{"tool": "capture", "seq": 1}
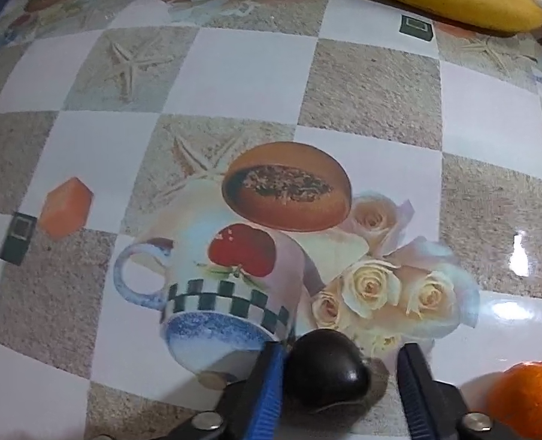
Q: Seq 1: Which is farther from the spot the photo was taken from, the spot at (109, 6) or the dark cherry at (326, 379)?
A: spot at (109, 6)
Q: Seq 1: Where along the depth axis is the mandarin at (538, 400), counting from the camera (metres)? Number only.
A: 0.085
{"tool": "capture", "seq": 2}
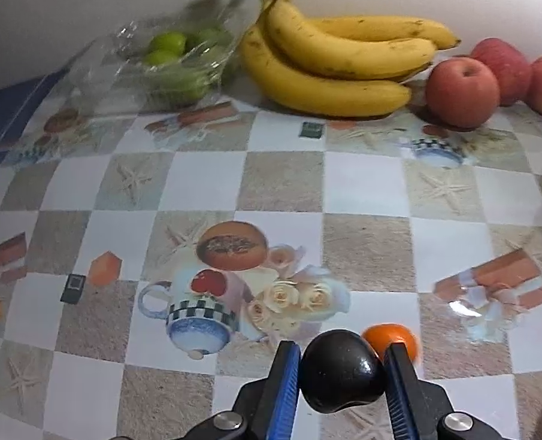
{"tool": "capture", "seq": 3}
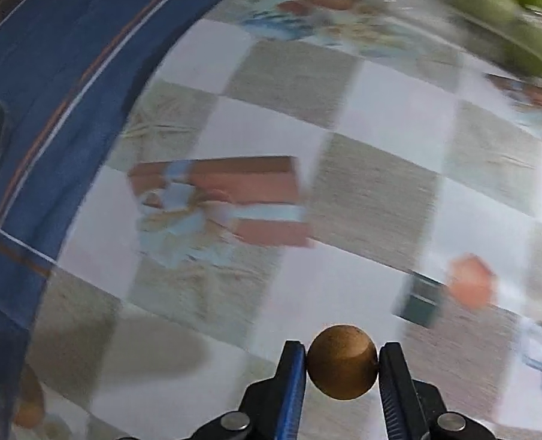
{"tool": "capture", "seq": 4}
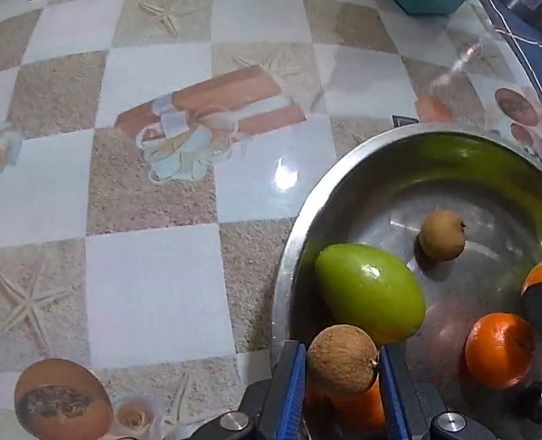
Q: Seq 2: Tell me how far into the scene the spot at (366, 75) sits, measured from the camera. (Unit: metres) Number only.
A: 0.308
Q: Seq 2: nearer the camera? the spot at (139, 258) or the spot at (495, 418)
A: spot at (495, 418)
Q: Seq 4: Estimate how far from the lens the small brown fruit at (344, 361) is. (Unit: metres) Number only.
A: 0.109
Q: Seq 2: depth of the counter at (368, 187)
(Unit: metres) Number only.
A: 0.286
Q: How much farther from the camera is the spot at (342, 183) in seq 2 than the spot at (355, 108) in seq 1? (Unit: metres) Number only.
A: 0.125
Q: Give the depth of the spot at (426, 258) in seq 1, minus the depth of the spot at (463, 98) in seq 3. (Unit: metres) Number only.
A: -0.073
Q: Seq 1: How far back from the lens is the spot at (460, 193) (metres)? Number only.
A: 0.146
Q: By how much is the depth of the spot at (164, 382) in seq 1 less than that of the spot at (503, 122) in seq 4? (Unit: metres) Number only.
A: 0.115
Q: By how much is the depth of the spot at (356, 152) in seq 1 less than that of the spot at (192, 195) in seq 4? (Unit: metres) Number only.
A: 0.024
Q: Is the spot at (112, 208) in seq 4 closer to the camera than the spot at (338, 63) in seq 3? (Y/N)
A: Y.
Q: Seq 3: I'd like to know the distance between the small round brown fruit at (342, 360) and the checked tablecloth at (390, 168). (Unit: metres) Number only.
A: 0.121
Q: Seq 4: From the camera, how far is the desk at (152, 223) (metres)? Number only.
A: 0.172
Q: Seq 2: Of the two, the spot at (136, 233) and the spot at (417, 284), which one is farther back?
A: spot at (136, 233)
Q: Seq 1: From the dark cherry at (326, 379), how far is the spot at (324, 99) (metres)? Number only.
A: 0.124
